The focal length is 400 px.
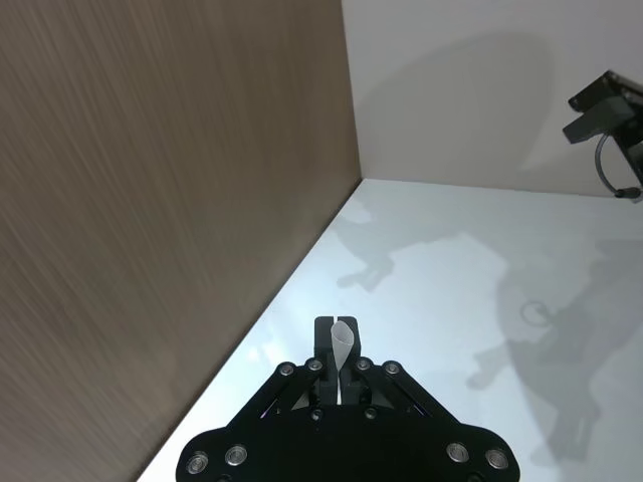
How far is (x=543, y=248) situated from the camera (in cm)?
55.7

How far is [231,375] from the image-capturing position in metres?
0.464

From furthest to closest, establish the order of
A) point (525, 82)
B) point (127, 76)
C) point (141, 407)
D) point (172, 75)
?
point (525, 82), point (141, 407), point (172, 75), point (127, 76)

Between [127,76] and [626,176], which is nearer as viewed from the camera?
[127,76]

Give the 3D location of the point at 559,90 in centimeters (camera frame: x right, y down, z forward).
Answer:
(34.5, -22.0, 56.5)

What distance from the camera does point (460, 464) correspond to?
0.119 m

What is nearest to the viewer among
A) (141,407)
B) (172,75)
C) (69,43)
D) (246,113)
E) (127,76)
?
(69,43)

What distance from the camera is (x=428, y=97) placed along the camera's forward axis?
2.132 ft

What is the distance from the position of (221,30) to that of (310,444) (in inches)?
15.95

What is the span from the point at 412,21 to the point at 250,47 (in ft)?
0.931

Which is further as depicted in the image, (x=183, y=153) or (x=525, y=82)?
(x=525, y=82)

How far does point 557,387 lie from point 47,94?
50.3 cm

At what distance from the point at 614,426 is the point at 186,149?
18.60 inches

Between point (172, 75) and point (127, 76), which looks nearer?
point (127, 76)

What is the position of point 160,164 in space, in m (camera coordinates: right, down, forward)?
(-0.145, -0.072, 0.357)

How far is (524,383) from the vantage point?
40.0cm

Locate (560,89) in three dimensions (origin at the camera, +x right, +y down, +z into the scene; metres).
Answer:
(0.345, -0.221, 0.564)

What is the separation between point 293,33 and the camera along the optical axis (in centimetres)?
51.4

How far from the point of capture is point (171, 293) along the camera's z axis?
393 mm

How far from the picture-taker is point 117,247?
0.329m

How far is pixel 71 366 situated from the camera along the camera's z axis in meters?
0.308

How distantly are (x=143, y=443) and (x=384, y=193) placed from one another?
0.552 m

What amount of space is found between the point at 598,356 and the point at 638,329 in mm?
64
